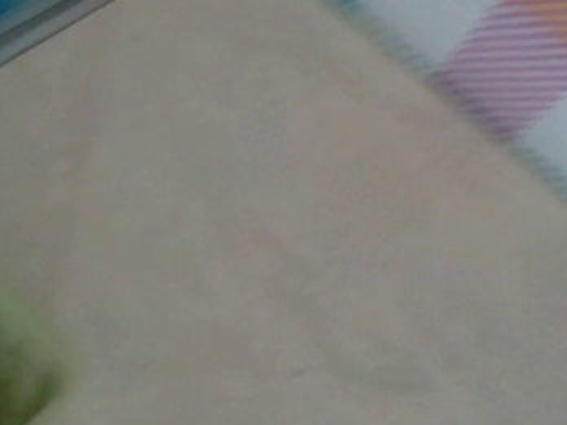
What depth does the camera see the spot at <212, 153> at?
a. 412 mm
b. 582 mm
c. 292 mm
a
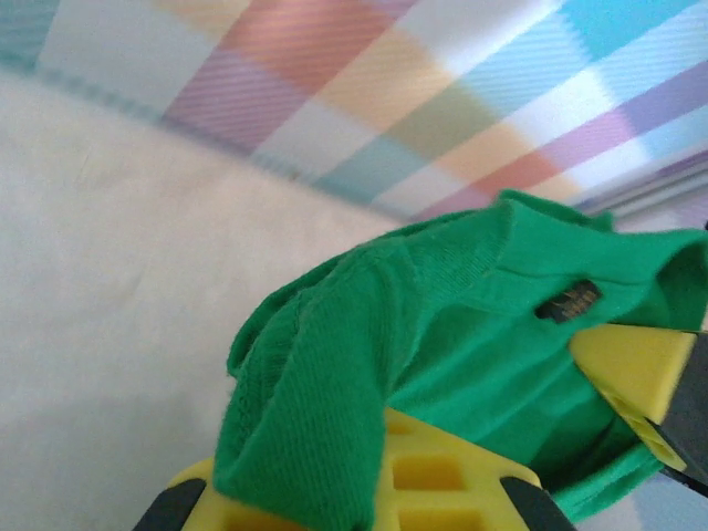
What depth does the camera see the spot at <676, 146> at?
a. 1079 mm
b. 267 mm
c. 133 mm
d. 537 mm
d
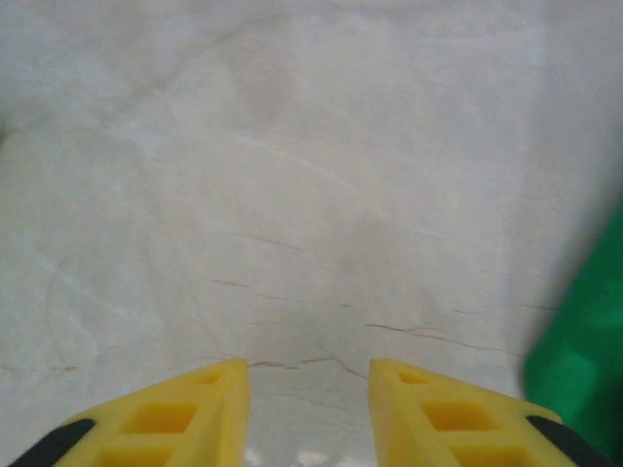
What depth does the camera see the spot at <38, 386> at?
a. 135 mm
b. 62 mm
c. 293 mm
a
